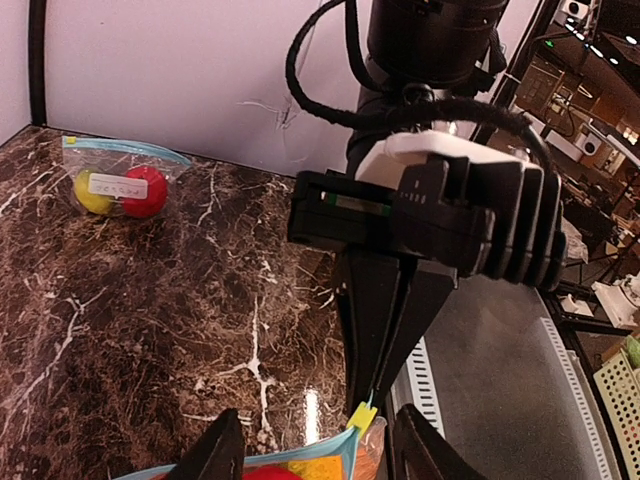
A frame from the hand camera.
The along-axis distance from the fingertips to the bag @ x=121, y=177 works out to 13.7 inches.
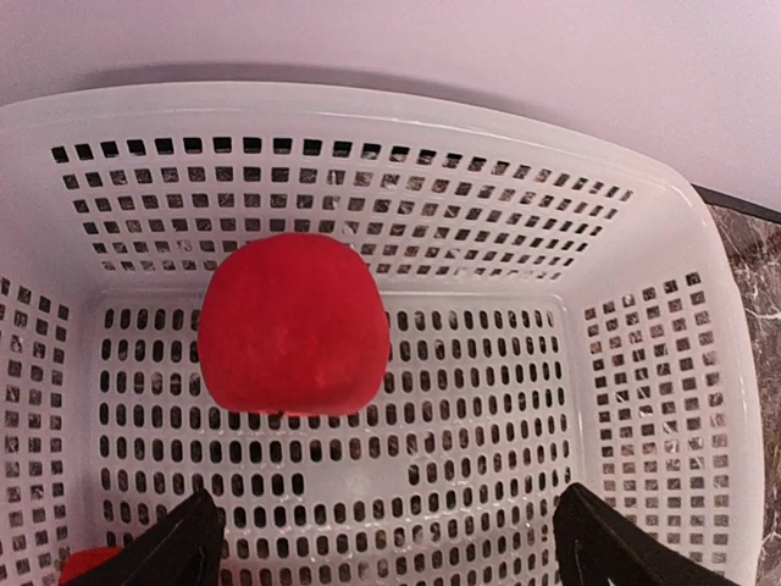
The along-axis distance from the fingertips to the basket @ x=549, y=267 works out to 5.8 inches.
